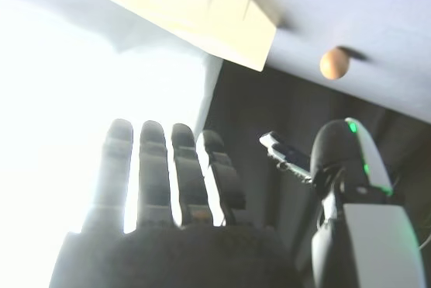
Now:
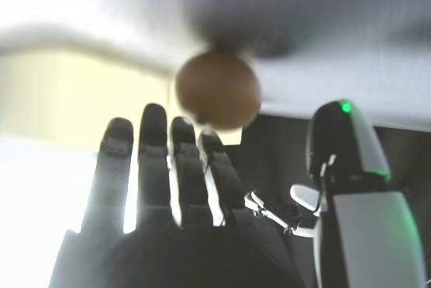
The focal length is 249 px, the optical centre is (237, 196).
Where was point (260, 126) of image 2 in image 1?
[276, 81]
